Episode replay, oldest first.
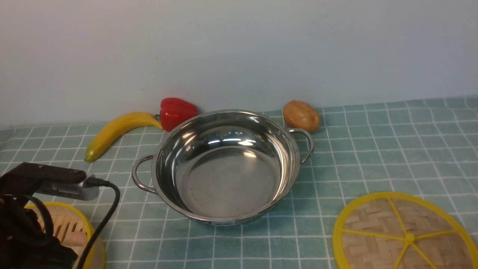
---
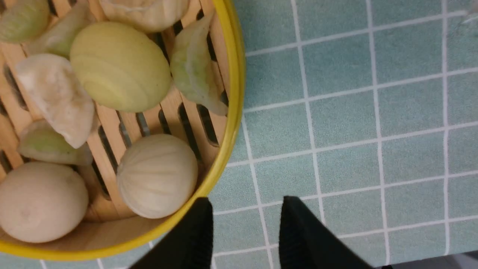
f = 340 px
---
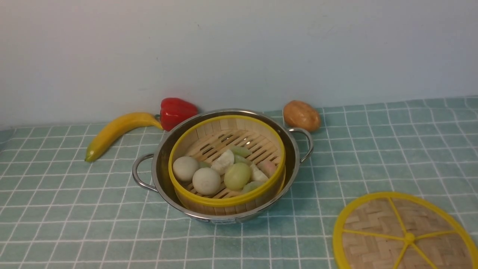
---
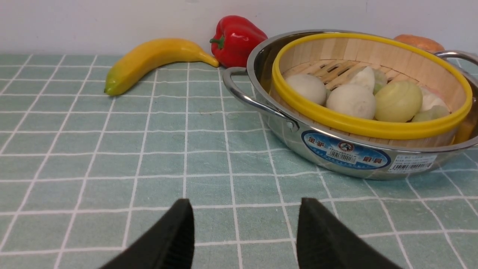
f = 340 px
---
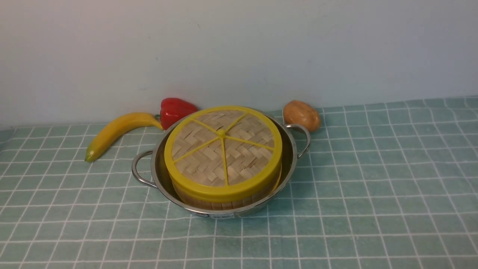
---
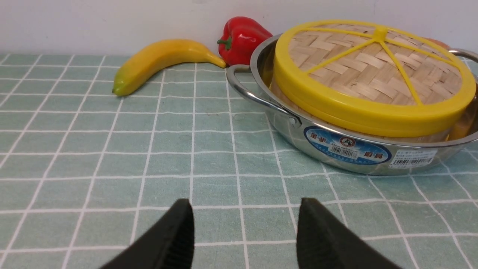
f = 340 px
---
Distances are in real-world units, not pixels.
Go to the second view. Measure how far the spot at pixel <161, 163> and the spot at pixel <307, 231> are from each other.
11.0 centimeters
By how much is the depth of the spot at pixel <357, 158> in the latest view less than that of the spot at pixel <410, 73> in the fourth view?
13.3 centimeters
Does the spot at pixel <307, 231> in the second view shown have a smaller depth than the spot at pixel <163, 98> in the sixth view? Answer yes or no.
yes
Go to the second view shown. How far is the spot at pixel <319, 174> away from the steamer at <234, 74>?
11.7 centimeters
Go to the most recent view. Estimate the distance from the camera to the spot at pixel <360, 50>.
35.1 centimeters
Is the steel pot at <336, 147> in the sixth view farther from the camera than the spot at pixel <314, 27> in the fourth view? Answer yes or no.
no
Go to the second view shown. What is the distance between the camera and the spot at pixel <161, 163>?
18.1 centimeters
